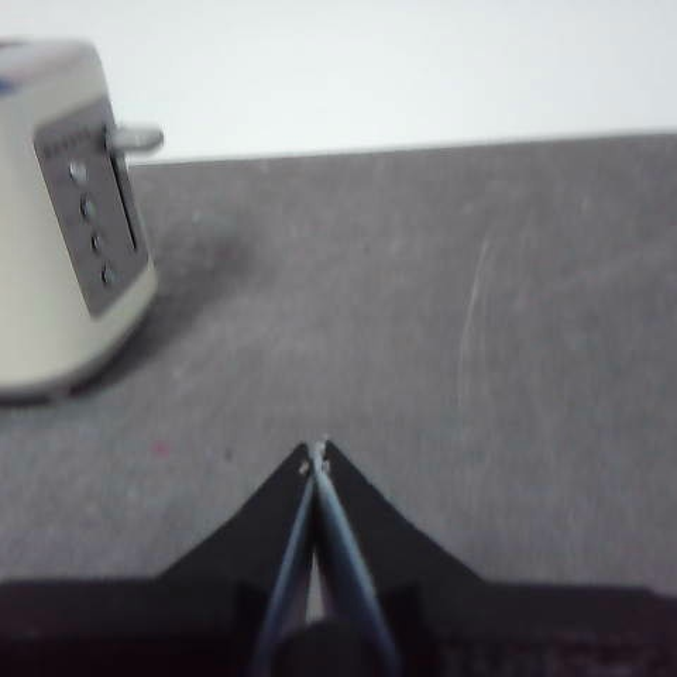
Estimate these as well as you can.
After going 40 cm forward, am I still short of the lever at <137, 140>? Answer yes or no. no
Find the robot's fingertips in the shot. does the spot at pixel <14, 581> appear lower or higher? lower
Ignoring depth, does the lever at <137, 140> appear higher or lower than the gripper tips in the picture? higher
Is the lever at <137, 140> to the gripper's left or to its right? left
